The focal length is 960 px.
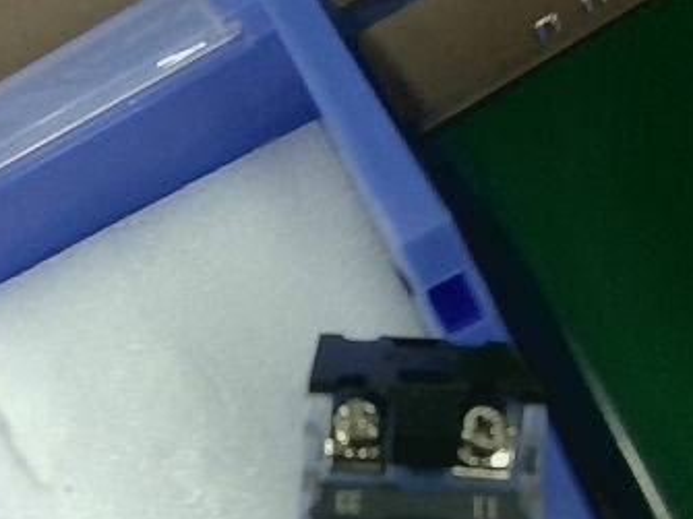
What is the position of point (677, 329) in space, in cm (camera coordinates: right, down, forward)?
(8.6, 1.8, 25.2)

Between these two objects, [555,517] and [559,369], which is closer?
[555,517]

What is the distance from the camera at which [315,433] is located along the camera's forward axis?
0.123 metres

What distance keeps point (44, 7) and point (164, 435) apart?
14.8cm

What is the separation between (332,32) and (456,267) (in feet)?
0.262

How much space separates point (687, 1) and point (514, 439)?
6.70 inches

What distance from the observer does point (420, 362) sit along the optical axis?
130 millimetres

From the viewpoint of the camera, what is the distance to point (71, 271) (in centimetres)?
29.8

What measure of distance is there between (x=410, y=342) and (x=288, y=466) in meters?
0.165

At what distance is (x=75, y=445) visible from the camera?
29.8cm

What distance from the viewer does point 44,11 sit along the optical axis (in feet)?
1.054

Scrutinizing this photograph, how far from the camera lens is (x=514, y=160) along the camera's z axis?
0.251m

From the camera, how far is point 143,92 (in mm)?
257

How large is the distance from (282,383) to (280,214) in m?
0.053

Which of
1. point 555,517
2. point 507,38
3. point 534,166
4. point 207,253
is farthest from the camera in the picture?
point 507,38

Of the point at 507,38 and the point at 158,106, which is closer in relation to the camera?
the point at 158,106

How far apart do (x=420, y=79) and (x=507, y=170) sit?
0.081 m

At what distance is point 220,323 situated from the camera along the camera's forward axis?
29.6cm

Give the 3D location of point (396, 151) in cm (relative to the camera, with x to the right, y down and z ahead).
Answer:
(1.0, -2.2, 20.2)

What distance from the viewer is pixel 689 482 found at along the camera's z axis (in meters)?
0.254

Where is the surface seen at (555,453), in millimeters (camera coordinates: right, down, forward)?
(41, 38, 188)

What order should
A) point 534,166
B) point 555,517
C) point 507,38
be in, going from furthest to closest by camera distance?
point 507,38
point 534,166
point 555,517

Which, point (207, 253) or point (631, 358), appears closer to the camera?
point (631, 358)
